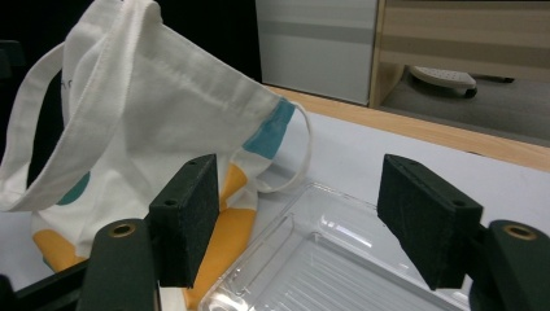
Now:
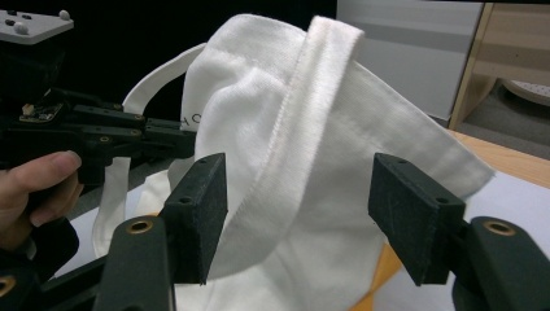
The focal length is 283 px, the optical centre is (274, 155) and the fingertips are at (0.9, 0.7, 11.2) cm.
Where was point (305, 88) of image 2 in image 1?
[120, 41]
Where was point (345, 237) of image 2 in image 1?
[196, 155]
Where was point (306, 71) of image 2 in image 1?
[120, 29]
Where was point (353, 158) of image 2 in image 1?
[172, 90]
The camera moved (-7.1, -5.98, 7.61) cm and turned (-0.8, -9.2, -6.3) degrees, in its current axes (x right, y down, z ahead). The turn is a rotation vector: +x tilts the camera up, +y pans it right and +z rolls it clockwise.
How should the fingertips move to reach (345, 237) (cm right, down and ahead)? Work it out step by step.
Same point in image 1: (196, 155)
Lens distortion: small
Corrected for the turn = (196, 155) rotated by (0.8, 9.2, 6.3) degrees = (244, 145)
Parallax in x = 244 − 345 = -101 px
Pixels from centre = 244 − 274 = -30 px
Depth = (focal length × move right − pixels from centre × move ahead) ÷ parallax = (283 × (-7.1) − (-30) × 7.61) ÷ (-101) = (-2009.3 − (-228.3)) ÷ (-101) = -1781 ÷ (-101) = 17.6 cm
Right of the camera = (x − centre x) × depth ÷ focal length = (345 − 274) × 17.6 ÷ 283 = 4.4 cm
Down from the camera = (y − centre y) × depth ÷ focal length = (237 − 155) × 17.6 ÷ 283 = 5.1 cm
Offset = (right, down, depth) − fingertips = (4.4, 5.1, 17.6) − (0.9, 0.7, 11.2) = (3.5, 4.4, 6.4) cm
Between the fingers? no
